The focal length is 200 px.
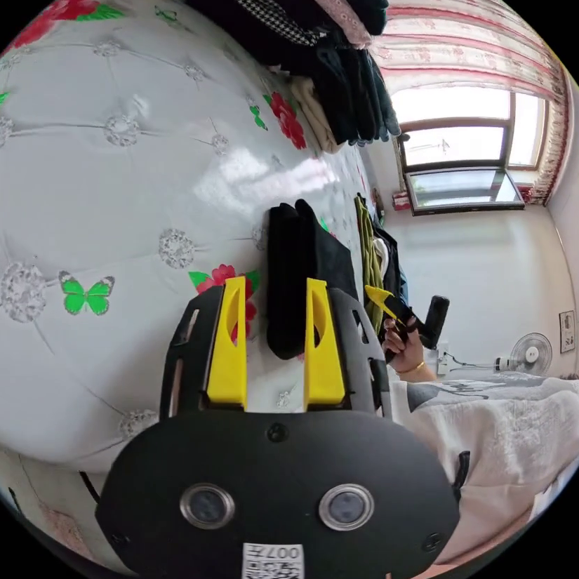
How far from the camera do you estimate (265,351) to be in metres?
0.24

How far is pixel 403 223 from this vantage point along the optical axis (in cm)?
207.7

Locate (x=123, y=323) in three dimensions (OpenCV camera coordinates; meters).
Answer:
(-0.110, 0.025, 0.102)

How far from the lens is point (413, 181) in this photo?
1880mm

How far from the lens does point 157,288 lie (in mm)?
127

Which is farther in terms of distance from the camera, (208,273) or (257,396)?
(257,396)

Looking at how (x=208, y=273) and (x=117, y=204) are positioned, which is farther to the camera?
(x=208, y=273)

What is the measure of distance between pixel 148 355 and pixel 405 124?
2.49 m

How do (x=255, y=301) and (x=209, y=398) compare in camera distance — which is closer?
(x=209, y=398)

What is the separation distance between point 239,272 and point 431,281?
222.6 centimetres

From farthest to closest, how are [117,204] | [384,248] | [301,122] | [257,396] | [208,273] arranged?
1. [384,248]
2. [301,122]
3. [257,396]
4. [208,273]
5. [117,204]

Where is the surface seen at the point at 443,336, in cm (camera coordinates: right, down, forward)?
(157.0, 49.5, 163.0)

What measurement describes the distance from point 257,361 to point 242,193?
0.20 metres

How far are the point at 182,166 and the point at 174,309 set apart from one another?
128 mm

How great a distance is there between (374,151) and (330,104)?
5.347 feet

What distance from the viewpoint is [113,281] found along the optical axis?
0.10m

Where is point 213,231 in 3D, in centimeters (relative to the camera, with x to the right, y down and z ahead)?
(-7.4, -5.5, 17.7)

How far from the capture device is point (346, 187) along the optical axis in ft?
2.36

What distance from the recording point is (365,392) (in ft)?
0.21

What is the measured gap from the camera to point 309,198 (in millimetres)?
379

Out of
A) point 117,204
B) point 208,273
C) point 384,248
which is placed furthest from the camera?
point 384,248

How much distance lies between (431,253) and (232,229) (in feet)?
7.67

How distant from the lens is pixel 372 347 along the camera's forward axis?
8.2 centimetres
